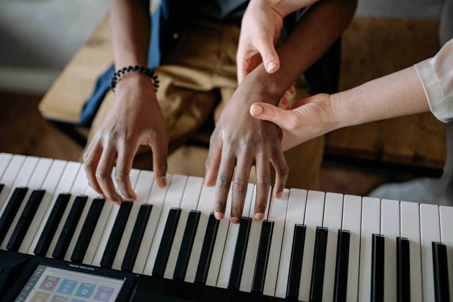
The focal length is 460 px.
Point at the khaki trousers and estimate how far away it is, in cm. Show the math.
Position in the image: (208, 92)
Opposite edges: (161, 65), (319, 168)
Apparent size = √((319 − 161)² + (168 − 65)²) = 189 px
True size ≈ 32.2 cm
Depth = focal length × true size / apparent size = 460 × 32.2 / 189 = 78.4 cm
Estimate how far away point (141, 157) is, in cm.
78.8
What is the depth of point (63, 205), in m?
0.618
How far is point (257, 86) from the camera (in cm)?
63.9
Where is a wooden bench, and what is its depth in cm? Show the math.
Position in the image: (357, 68)
Opposite edges: (55, 81), (444, 128)
Apparent size = √((444 − 55)² + (128 − 81)²) = 392 px
True size ≈ 71.8 cm
Depth = focal length × true size / apparent size = 460 × 71.8 / 392 = 84.3 cm
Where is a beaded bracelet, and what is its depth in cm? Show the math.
Position in the image: (131, 70)
Opposite edges: (112, 76), (156, 75)
Apparent size = √((156 − 112)² + (76 − 75)²) = 44 px
True size ≈ 7.1 cm
Depth = focal length × true size / apparent size = 460 × 7.1 / 44 = 74.2 cm
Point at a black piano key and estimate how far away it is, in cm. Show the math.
Position in the image: (239, 253)
Opposite edges: (232, 288), (247, 218)
Apparent size = √((247 − 232)² + (288 − 218)²) = 72 px
True size ≈ 8.6 cm
Depth = focal length × true size / apparent size = 460 × 8.6 / 72 = 54.9 cm
